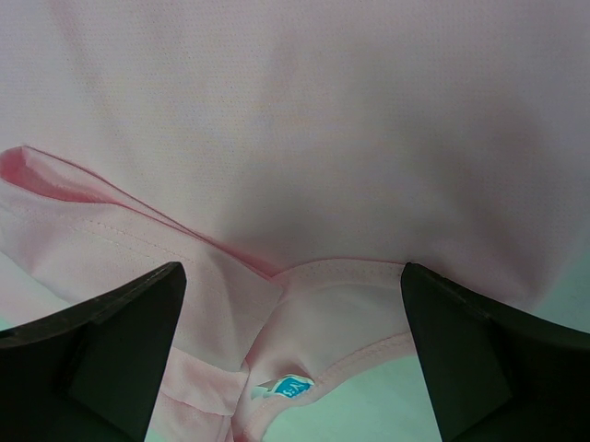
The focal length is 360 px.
Judge whether pixel (473,47) lies more than 7 cm away from the camera.
[1] Yes
[2] No
Answer:
1
Measure how far pixel (473,47) and pixel (227,312) are from each other.
[1] 7 cm
[2] 14 cm
Answer:
2
Tell me whether pixel (227,312) is closer to the camera than pixel (439,363).
[1] Yes
[2] No
Answer:
2
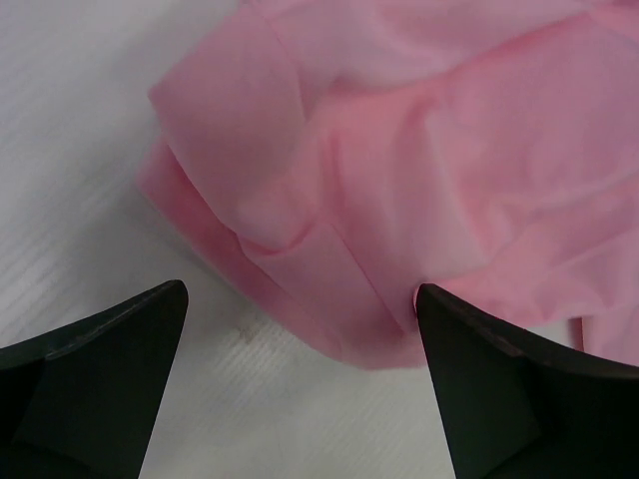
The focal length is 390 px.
Judge whether pixel (296,455) lies more than 10 cm away from the camera.
[1] Yes
[2] No
Answer:
1
Measure how far pixel (451,447) and pixel (449,83) are from each other.
[1] 15 cm
[2] 11 cm
Answer:
1
Tell me whether pixel (449,83) is closer to the camera than pixel (32,107).
[1] No
[2] Yes
Answer:
1
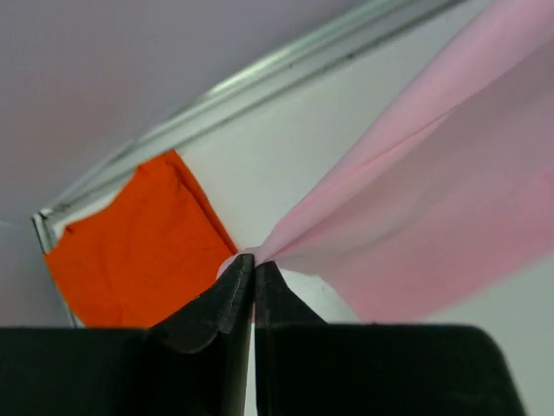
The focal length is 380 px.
Judge whether pixel (233,284) lies more than 14 cm away from the camera.
[1] Yes
[2] No
Answer:
2
Measure how far pixel (233,284) and pixel (140,194) are from each other.
[1] 40 cm
[2] 23 cm
Answer:
1
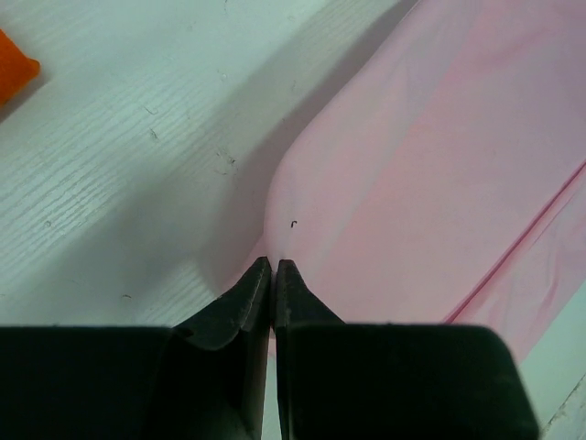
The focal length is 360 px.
Judge whether pixel (51,110) lies more than 33 cm away from the camera.
[1] Yes
[2] No
Answer:
2
Measure how far pixel (134,116) and pixel (263,85) are from each other.
[1] 4 cm
[2] 7 cm
Answer:
2
